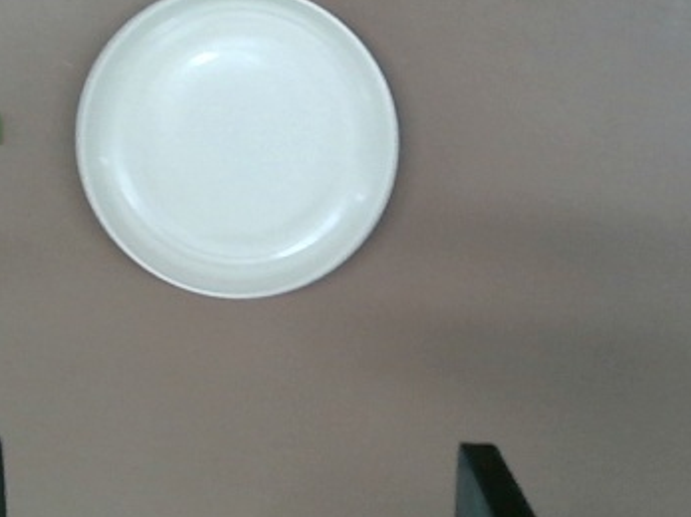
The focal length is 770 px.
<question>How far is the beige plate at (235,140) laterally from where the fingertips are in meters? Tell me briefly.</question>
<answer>0.019 m to the left, roughly.</answer>
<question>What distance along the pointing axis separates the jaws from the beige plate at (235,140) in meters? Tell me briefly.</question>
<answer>0.344 m or so.</answer>
